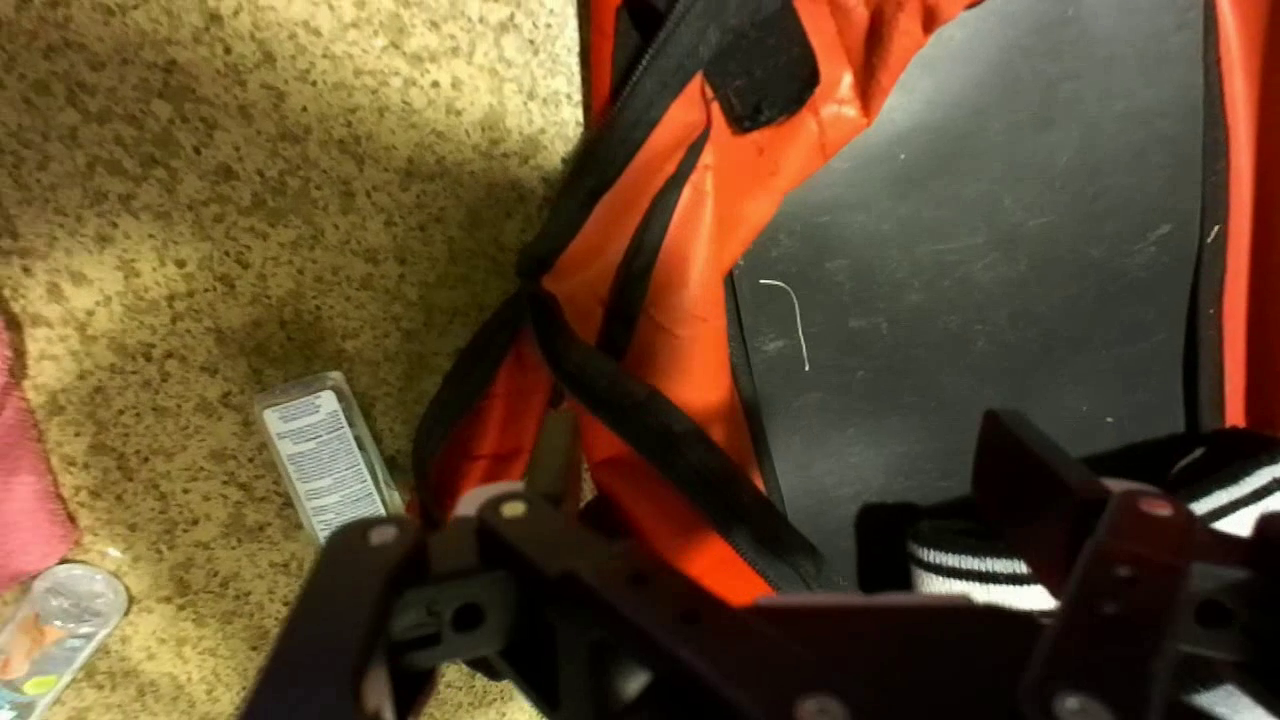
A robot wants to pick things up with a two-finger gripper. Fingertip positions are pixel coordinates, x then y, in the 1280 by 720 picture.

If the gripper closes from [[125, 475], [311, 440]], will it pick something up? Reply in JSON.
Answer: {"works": false, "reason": "finger_hits_object"}

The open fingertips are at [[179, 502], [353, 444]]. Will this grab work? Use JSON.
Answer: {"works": false, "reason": "finger_hits_object"}

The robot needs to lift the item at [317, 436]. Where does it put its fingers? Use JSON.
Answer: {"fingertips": [[264, 466], [398, 427]]}

